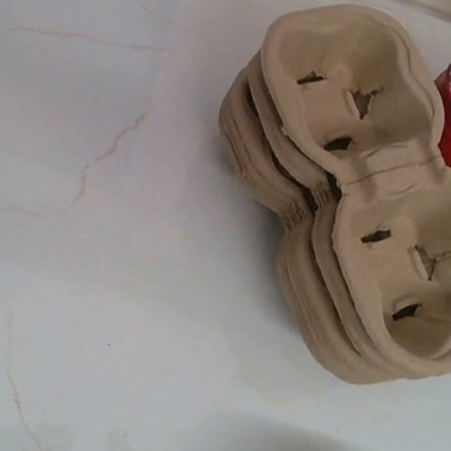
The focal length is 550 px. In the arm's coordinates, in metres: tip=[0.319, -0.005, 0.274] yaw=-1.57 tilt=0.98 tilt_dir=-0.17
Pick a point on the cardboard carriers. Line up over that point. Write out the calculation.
Cardboard carriers: at (372, 197)
Where the gripper would land: (84, 431)
Offset right in the picture ≈ 0.140 m
Offset up in the picture ≈ 0.112 m
Picture right, in the arm's axes = (cos(yaw), sin(yaw)) = (cos(-1.57), sin(-1.57)) = (0.001, -1.000)
Picture up, in the arm's axes = (-sin(yaw), cos(yaw)) = (1.000, 0.001)
Move = offset right × picture right + offset up × picture up = 0.140 × (0.001, -1.000) + 0.112 × (1.000, 0.001) = (0.112, -0.140) m
New position = tip + move = (0.319, -0.005) + (0.112, -0.140) = (0.431, -0.145) m
Distance to move = √(0.112² + (-0.140)²) = 0.179 m
Lined up before moving (within 0.02 m)? 0.179 ≥ 0.02, so no
